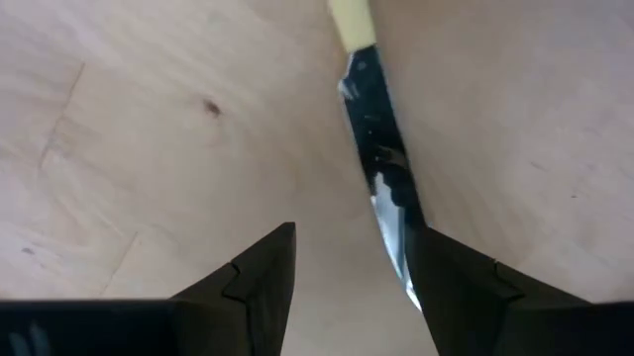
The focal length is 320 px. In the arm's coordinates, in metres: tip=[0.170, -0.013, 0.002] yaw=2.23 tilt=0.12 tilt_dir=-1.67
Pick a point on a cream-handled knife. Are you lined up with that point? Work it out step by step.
Cream-handled knife: at (381, 168)
Going straight down, the gripper lands at: (349, 222)
Gap right in the picture ~ 0.011 m
Gap up in the picture ~ 0.021 m
Picture right, in the arm's axes = (cos(yaw), sin(yaw)) = (cos(2.23), sin(2.23)) = (-0.612, 0.790)
Picture up, in the arm's axes = (-sin(yaw), cos(yaw)) = (-0.790, -0.612)
Move = gap right * picture right + gap up * picture up = 0.011 * (-0.612, 0.790) + 0.021 * (-0.790, -0.612) = (-0.023, -0.004) m
New position = tip + move = (0.170, -0.013) + (-0.023, -0.004) = (0.147, -0.017) m
Distance to move = sqrt((-0.023)**2 + (-0.004)**2) = 0.023 m
Lined up (within 0.02 m)? 0.023 >= 0.02, so no
